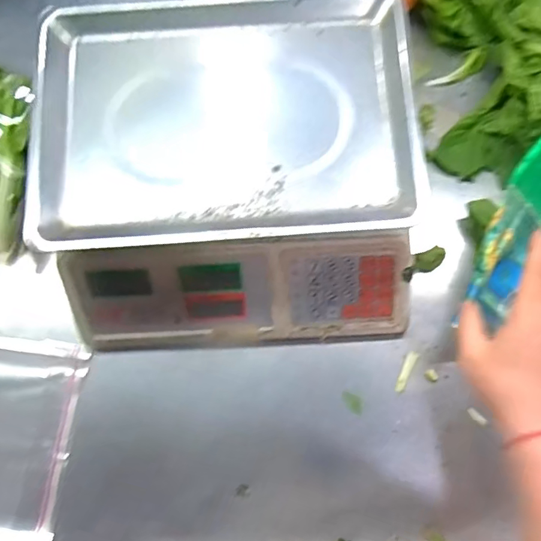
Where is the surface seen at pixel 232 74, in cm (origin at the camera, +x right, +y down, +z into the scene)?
(-3.2, -18.0, 50.1)

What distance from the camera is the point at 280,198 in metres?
0.44

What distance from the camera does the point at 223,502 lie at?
43.7cm

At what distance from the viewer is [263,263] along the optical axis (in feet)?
1.48

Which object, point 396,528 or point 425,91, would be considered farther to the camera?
point 425,91

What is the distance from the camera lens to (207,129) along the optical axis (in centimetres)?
48.5

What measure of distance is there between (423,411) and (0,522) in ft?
1.39

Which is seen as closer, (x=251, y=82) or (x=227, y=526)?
(x=227, y=526)

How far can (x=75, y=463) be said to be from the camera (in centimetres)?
46.8

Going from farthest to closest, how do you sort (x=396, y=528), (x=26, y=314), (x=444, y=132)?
1. (x=26, y=314)
2. (x=444, y=132)
3. (x=396, y=528)

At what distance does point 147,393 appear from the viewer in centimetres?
48.8

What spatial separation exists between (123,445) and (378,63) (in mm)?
435

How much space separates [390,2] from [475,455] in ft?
1.43

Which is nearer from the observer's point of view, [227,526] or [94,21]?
[227,526]

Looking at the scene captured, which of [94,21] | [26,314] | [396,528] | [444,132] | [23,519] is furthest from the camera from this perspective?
[26,314]

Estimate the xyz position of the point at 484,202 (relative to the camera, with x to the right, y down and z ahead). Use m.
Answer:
(0.230, -0.070, 0.504)

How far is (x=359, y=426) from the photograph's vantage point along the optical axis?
17.82 inches

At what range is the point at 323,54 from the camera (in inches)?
19.21

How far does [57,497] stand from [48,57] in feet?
1.34

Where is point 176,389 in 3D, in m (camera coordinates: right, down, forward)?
(-0.094, 0.124, 0.485)

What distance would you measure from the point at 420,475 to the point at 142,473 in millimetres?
273

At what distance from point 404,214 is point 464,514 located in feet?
0.94

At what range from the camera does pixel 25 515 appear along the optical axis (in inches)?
17.91
